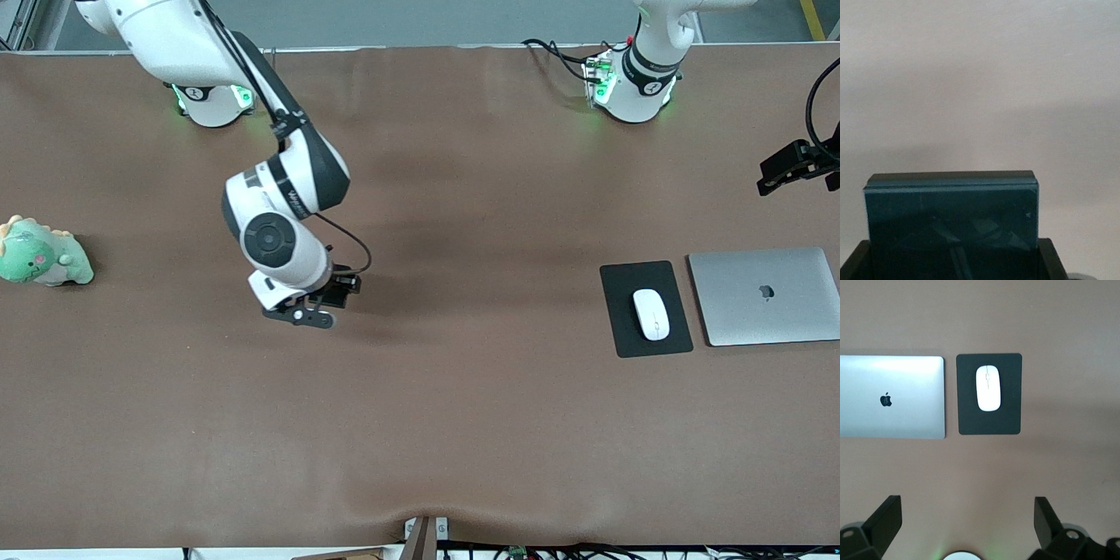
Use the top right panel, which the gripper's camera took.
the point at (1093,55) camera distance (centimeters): 23.4
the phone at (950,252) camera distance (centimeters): 13.3
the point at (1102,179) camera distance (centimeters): 26.6
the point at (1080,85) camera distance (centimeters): 24.1
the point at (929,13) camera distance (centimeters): 22.3
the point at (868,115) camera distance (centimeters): 24.5
